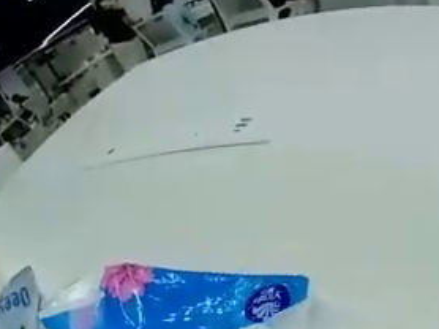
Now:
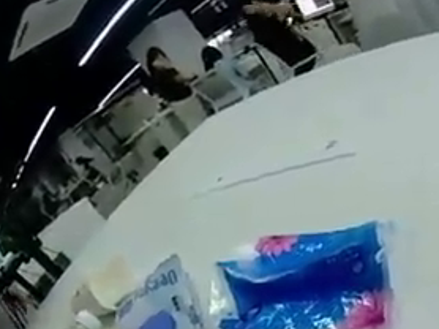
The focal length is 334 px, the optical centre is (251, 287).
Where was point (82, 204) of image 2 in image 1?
[4, 151]
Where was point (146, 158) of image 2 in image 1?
[79, 100]
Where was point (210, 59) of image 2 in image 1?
[159, 3]
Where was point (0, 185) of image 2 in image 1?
out of view
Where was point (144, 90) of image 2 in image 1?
[90, 30]
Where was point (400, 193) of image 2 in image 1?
[317, 226]
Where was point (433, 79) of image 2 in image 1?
[397, 56]
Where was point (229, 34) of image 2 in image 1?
out of view
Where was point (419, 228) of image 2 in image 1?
[332, 302]
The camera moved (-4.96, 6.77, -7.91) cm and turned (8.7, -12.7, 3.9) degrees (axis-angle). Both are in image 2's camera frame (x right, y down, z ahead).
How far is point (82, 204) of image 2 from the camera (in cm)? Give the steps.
Match in image 1: (4, 151)
Lens distortion: too large to triangulate
Depth ≈ 215.2 cm
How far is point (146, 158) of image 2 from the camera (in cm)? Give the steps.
Match in image 1: (79, 100)
Lens distortion: too large to triangulate
Depth ≈ 462.2 cm
